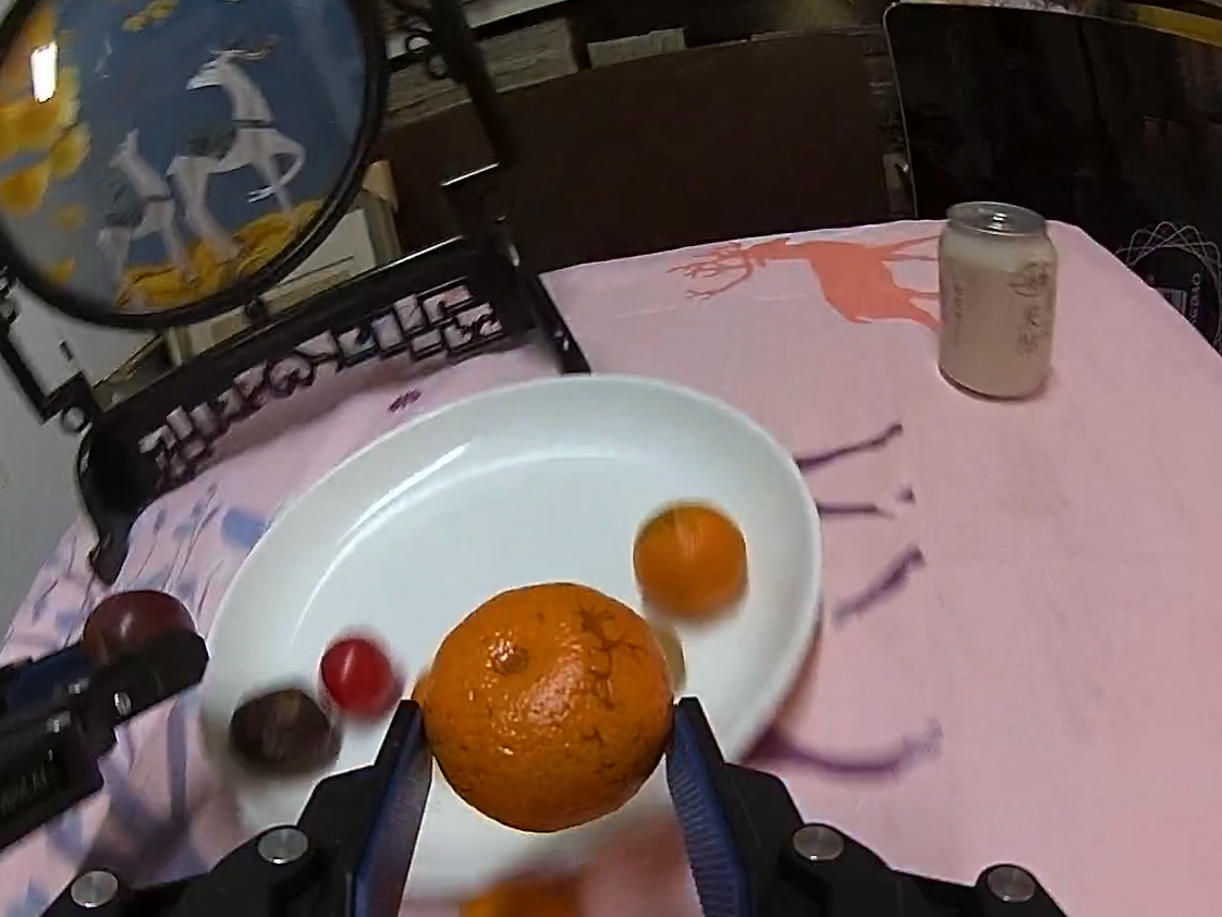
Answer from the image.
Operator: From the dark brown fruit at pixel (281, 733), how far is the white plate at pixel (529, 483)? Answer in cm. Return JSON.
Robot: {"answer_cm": 16.7}
